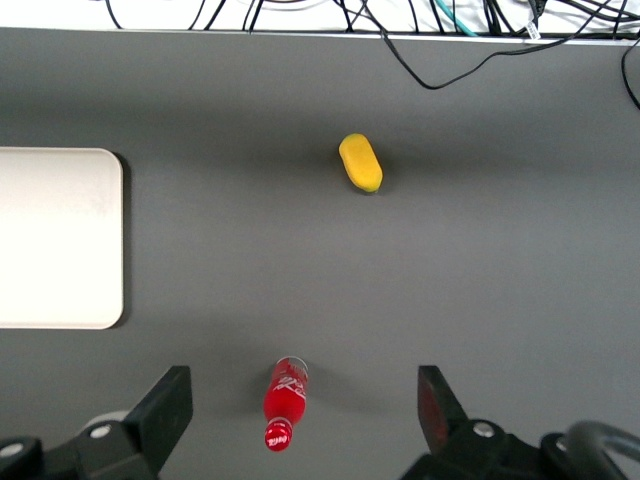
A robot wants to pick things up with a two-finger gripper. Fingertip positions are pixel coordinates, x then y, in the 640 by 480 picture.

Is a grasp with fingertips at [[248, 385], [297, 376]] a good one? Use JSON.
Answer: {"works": false, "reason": "misses"}

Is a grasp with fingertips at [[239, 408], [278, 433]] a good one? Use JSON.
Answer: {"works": false, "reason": "finger_hits_object"}

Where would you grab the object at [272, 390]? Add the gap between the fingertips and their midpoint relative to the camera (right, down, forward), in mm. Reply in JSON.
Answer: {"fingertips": [[256, 420], [296, 444]], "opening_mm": 53, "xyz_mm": [-55, 218, 435]}

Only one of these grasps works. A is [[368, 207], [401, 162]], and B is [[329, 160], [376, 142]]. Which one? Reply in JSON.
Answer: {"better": "B", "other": "slips"}

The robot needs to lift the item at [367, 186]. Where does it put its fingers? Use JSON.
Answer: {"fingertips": [[339, 174], [379, 157]]}

